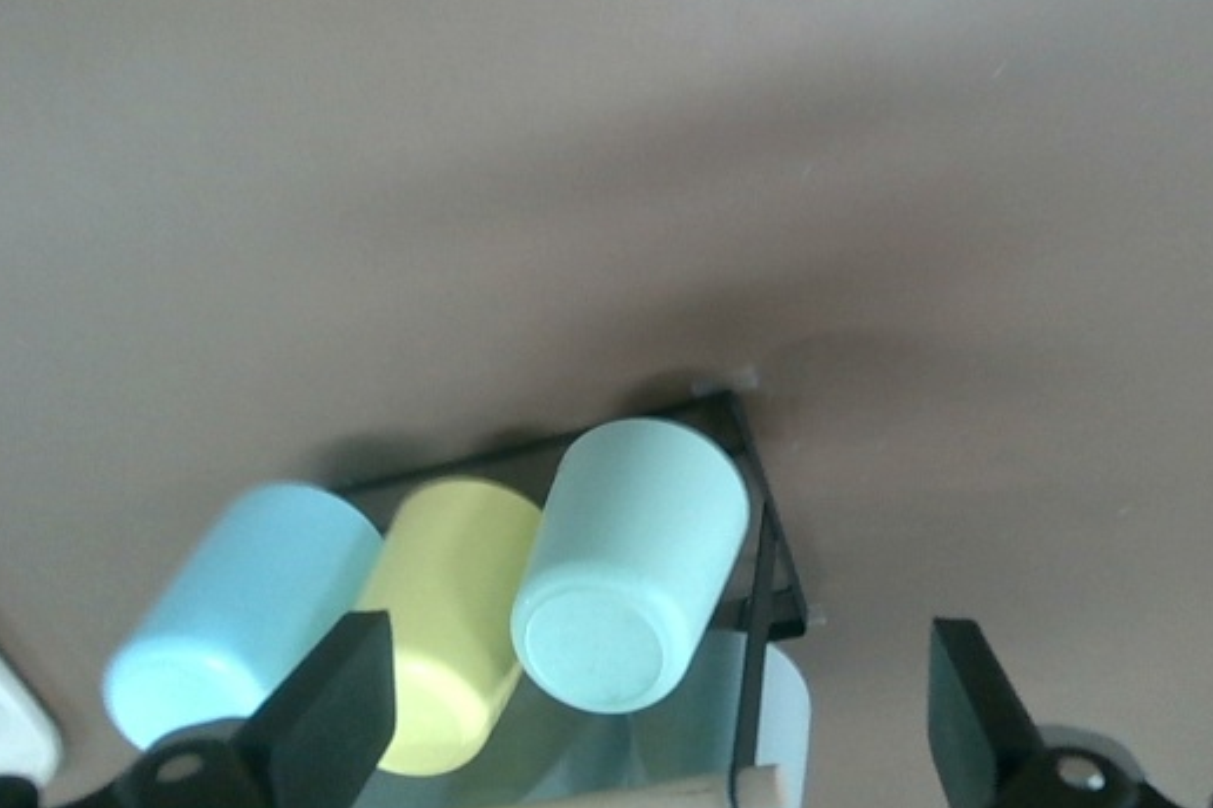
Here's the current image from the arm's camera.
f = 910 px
[request] Estimate the green cup's real width, not how big it looks in the image. Use inches.
[reply] 2.6 inches
[request] How long does the green cup measure from end to end? Use inches.
[reply] 3.9 inches
